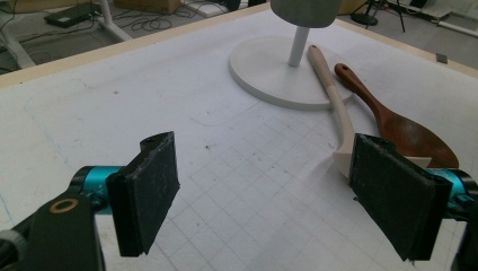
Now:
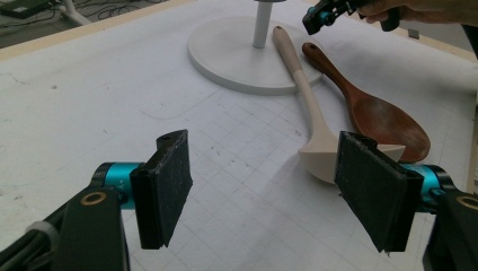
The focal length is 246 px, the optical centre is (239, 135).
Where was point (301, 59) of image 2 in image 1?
[334, 78]
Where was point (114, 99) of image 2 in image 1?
[166, 106]
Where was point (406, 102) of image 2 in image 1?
[434, 123]
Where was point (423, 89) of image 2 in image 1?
[451, 113]
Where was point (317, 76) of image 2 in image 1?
[348, 94]
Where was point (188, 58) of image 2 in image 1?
[229, 72]
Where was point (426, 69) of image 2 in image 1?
[455, 93]
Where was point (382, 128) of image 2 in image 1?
[411, 147]
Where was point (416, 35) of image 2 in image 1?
[444, 60]
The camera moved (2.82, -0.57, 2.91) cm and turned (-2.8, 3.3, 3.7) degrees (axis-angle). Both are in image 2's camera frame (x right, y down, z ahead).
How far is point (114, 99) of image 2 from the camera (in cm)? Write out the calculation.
In image 1: (166, 106)
Lens distortion: small
Without the rotation = (166, 106) rotated by (2.8, -3.3, -3.7) degrees = (148, 98)
Disparity in x = 148 - 114 = 34 px
Pixels from centre = 148 - 239 = -91 px
Depth = (focal length * move right - pixels from centre * move ahead) / disparity = (246 * 2.82 - (-91) * 2.91) / 34 = (693.72 - (-264.81)) / 34 = 958.53 / 34 = 28.2 cm
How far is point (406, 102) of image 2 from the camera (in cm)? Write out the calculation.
In image 1: (434, 123)
Lens distortion: small
Without the rotation = (434, 123) rotated by (2.8, -3.3, -3.7) degrees = (411, 100)
Disparity in x = 411 - 406 = 5 px, too small to triangulate
Estimated depth ≈ 32.9 cm
